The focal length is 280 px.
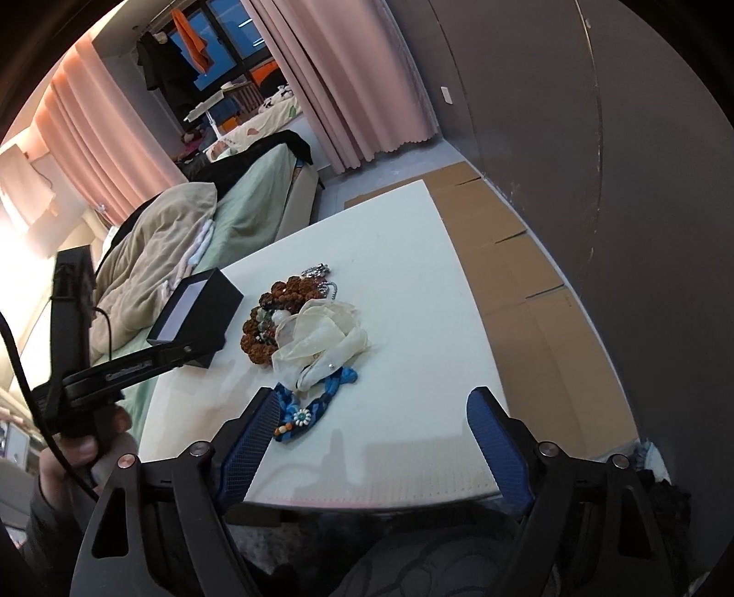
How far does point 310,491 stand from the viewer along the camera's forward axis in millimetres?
163

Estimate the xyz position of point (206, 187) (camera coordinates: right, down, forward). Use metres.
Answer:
(-0.552, -0.432, 0.761)

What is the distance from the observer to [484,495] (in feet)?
0.405

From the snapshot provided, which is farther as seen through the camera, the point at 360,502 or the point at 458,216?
the point at 458,216

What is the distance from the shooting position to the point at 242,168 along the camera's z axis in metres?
1.056

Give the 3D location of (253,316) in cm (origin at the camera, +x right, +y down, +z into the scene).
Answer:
(-12.2, 0.0, 27.6)

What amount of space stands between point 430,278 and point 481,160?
1083 mm

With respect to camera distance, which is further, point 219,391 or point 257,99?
point 257,99

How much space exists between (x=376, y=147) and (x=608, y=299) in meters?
1.547

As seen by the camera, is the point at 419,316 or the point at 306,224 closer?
the point at 419,316

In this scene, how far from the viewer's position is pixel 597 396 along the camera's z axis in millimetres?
450

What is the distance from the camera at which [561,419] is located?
465mm

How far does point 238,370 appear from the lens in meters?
0.274

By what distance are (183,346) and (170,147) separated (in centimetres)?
275.0

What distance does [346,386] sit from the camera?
20.8 cm

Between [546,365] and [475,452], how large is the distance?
532 millimetres

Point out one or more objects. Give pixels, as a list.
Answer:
- blue braided necklace [336, 384]

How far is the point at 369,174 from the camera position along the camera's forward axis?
1.537 metres
